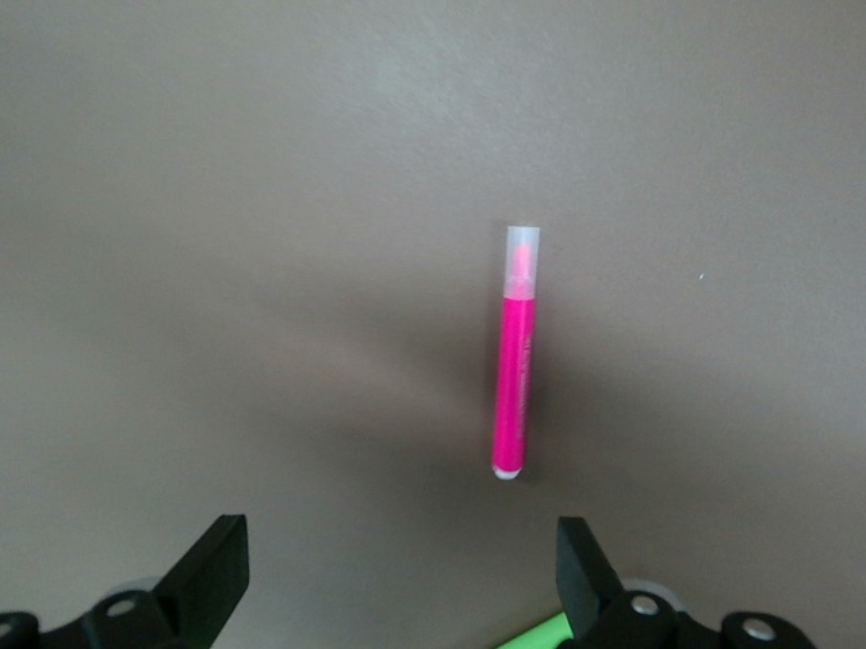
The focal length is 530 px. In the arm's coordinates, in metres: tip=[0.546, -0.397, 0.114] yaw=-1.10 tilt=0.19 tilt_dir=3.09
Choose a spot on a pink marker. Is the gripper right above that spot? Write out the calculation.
Pink marker: pixel (521, 257)
Spot straight below the gripper: (440, 387)
Gap right in the picture ≈ 0.043 m
Gap up in the picture ≈ 0.070 m
Picture right, in the arm's axes = (cos(yaw), sin(yaw)) = (cos(-1.10), sin(-1.10)) = (0.454, -0.891)
Picture up, in the arm's axes = (-sin(yaw), cos(yaw)) = (0.891, 0.454)
Move = gap right × picture right + gap up × picture up = 0.043 × (0.454, -0.891) + 0.070 × (0.891, 0.454) = (0.082, -0.007) m
Goal = tip + move = (0.546, -0.397) + (0.082, -0.007) = (0.628, -0.404) m
Length of the move = √(0.082² + (-0.007)²) = 0.082 m
Lined up (within 0.02 m)? 0.082 ≥ 0.02, so no
